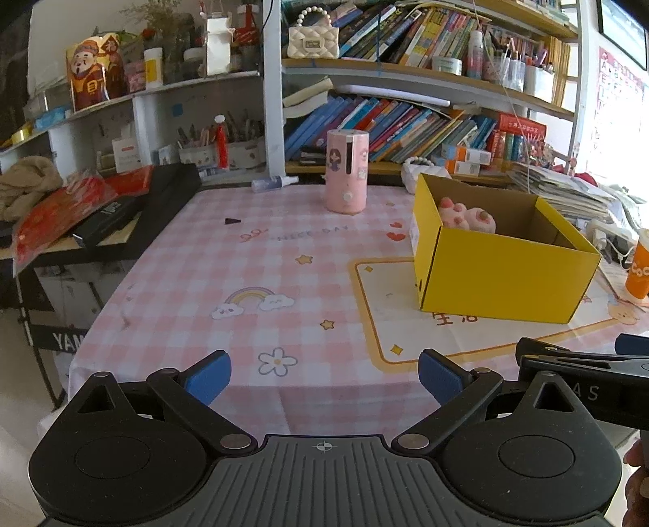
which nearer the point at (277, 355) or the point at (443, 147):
the point at (277, 355)
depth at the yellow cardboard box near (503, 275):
31 cm
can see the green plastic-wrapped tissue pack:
no
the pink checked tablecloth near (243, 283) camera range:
41 cm
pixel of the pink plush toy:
(466, 215)
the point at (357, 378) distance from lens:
29 cm
